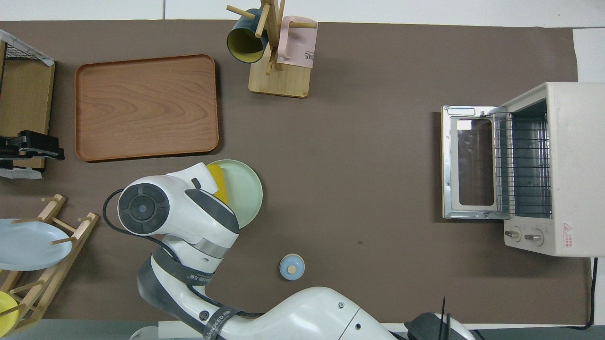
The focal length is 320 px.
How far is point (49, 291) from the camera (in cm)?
81.0
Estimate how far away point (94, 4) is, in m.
0.89
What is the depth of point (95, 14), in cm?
89.0
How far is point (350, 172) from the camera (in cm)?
84.9
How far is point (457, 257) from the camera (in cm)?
83.8
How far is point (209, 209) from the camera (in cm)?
49.5
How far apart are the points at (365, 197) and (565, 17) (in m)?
0.75
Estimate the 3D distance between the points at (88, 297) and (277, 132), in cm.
63.2
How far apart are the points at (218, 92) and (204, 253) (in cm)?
50.9
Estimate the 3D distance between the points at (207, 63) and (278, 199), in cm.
41.2
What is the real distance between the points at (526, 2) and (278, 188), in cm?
85.3
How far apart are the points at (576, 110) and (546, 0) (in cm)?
43.4
